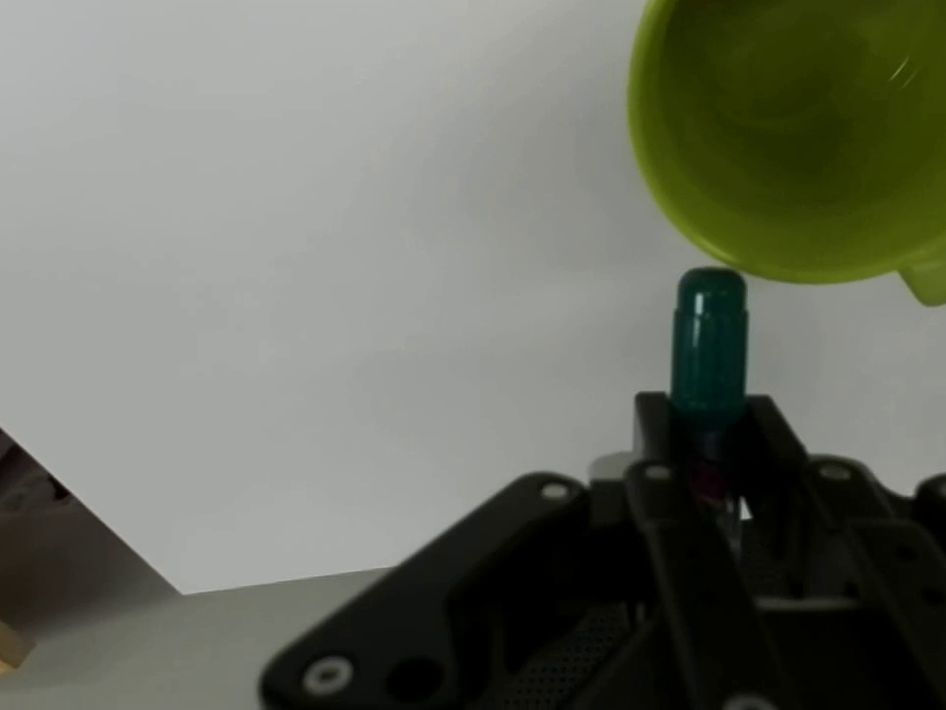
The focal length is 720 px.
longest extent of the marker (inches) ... 1.4
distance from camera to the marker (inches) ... 6.1
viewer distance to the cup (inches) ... 8.8
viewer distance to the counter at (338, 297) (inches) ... 12.7
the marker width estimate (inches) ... 0.6
